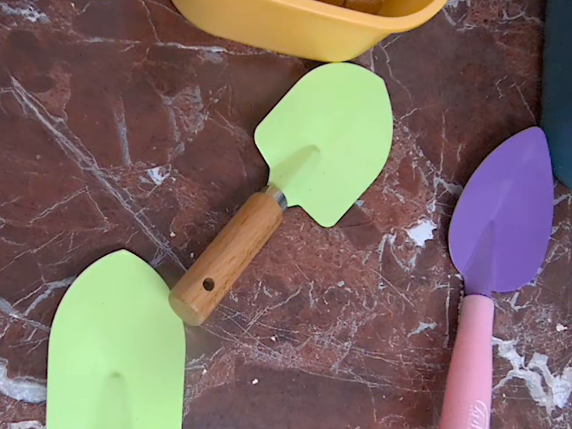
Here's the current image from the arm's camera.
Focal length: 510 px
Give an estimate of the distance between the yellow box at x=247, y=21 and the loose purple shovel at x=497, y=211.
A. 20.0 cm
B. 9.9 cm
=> A
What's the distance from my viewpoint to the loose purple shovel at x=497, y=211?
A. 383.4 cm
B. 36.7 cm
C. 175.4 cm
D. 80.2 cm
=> B
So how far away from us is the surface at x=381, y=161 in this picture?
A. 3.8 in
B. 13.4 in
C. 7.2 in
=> B
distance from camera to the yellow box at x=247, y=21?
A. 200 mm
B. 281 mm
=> B
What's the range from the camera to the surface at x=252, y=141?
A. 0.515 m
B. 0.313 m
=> B
